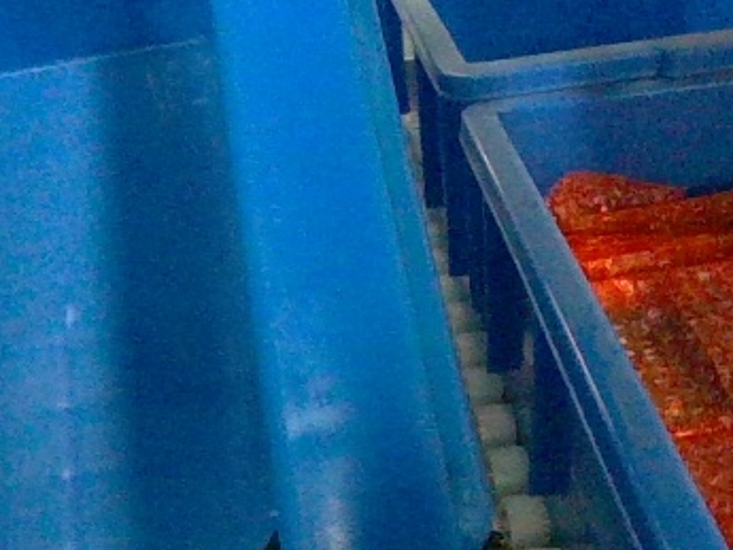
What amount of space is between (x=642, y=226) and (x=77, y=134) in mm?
300

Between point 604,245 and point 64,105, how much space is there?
0.277 meters

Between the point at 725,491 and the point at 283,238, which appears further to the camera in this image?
the point at 725,491

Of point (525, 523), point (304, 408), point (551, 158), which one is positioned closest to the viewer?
point (304, 408)

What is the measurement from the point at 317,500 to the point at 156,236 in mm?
209

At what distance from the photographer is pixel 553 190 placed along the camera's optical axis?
0.471m

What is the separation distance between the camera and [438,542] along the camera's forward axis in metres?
0.070

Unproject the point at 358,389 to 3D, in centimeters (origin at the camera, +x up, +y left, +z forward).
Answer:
(-1.0, 0.1, 7.3)

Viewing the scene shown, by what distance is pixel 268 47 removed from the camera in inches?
3.51

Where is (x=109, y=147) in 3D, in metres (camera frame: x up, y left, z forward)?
(0.042, 0.085, 0.280)

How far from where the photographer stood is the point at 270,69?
8.8 centimetres

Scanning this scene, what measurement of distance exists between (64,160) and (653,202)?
319 millimetres

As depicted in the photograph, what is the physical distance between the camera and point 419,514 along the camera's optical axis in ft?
0.230

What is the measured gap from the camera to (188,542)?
21.9 cm

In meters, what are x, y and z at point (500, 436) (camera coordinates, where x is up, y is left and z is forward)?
(-0.077, -0.063, 0.405)

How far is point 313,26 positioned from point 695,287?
367 mm

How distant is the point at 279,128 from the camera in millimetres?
84

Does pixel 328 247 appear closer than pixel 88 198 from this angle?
Yes

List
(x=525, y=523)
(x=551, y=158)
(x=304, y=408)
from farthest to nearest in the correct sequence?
1. (x=551, y=158)
2. (x=525, y=523)
3. (x=304, y=408)

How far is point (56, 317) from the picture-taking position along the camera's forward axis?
25.4 centimetres

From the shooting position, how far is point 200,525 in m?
0.222

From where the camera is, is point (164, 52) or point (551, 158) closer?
point (164, 52)

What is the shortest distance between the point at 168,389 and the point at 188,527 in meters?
0.042
